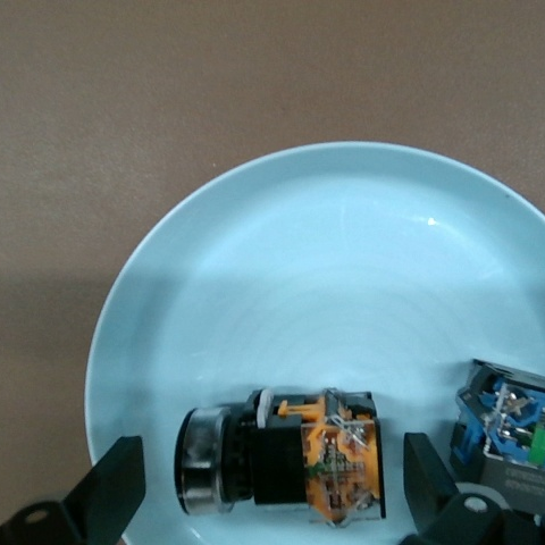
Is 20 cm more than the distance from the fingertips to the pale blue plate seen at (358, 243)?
yes
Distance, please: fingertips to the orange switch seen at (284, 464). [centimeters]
2.6 cm
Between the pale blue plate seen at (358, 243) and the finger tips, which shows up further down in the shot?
the finger tips
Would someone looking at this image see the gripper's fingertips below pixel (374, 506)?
no
